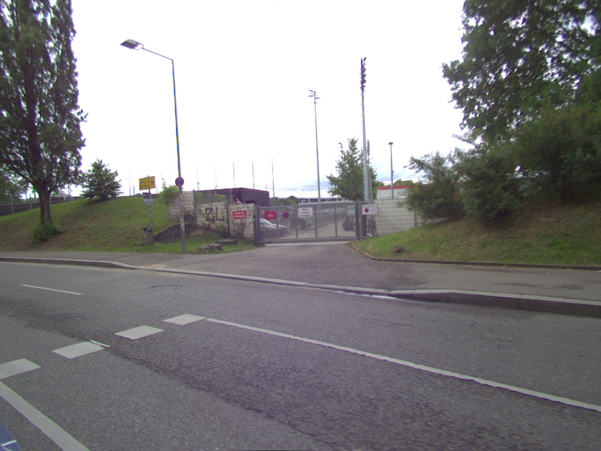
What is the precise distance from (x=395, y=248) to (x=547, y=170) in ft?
14.9

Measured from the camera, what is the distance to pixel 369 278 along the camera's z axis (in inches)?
336

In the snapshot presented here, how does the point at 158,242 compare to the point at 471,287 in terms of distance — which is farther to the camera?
the point at 158,242

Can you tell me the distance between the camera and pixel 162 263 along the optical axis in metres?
12.4

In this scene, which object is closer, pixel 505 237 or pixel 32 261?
pixel 505 237

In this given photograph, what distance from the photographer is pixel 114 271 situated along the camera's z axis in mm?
11153

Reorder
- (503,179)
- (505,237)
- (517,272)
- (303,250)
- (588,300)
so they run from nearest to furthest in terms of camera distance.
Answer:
(588,300) → (517,272) → (505,237) → (503,179) → (303,250)

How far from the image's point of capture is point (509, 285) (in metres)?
6.74

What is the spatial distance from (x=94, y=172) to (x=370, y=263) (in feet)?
88.0

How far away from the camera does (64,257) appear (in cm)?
1494

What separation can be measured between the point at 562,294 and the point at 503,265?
2.85m

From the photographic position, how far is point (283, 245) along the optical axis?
19236 mm

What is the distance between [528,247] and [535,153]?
264 cm

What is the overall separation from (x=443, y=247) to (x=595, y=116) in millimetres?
4960

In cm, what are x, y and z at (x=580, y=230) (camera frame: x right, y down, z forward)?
(660, 13, 935)

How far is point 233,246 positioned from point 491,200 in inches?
420

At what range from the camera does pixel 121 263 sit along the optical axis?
12.7 meters

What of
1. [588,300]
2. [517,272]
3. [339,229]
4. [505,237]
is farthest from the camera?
[339,229]

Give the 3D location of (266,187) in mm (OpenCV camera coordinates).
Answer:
(-4173, -4504, 45750)

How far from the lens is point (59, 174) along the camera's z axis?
79.5 ft

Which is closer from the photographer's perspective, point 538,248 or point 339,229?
point 538,248

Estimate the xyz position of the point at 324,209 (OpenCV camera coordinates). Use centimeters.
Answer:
(120, -76, 1901)

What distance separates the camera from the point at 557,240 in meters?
9.31
